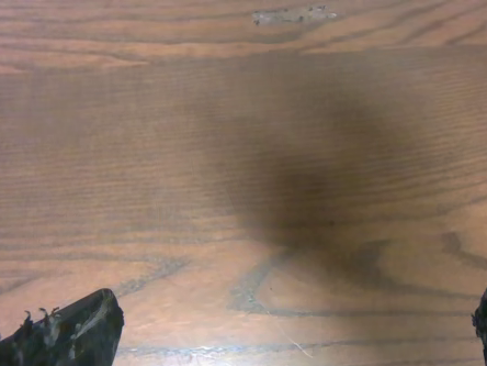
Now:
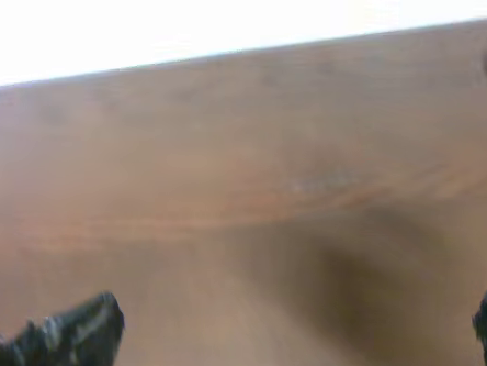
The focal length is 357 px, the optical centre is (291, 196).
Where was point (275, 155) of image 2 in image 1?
out of view
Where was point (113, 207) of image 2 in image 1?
[30, 22]
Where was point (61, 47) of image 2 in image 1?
out of view
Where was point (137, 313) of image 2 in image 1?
[73, 148]
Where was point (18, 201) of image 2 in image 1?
out of view
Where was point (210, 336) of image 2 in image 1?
[158, 176]
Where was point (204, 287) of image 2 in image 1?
[151, 124]
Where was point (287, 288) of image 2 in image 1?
[246, 130]
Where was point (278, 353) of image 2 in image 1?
[232, 195]
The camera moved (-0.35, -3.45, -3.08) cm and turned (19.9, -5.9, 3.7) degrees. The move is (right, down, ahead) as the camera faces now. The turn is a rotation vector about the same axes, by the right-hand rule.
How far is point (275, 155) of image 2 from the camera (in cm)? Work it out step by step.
Same point in image 1: out of view, so can't triangulate
Estimated depth: about 44.9 cm
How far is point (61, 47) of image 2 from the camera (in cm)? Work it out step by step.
Same point in image 1: out of view, so can't triangulate
Estimated depth: about 55.1 cm
